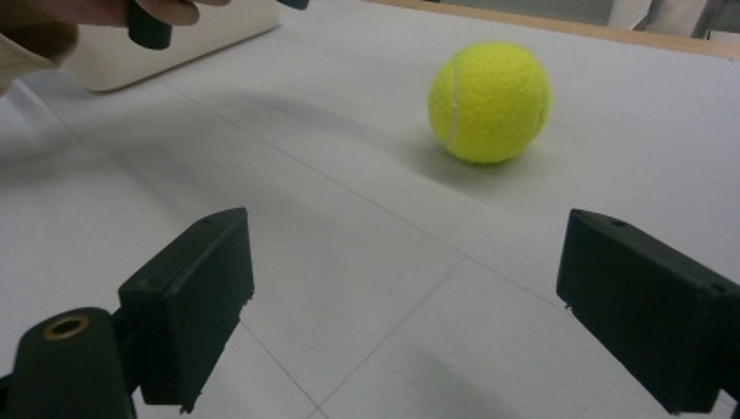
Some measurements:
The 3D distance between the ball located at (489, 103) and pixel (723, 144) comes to 15.5 cm.
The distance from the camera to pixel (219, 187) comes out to 24.0 cm.
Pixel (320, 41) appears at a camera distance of 41.8 cm.
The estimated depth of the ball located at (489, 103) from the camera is 19.0 cm.
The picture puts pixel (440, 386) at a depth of 13.7 cm.
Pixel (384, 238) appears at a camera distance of 19.5 cm.
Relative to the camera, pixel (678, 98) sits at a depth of 26.6 cm.
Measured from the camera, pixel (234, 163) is 25.8 cm away.
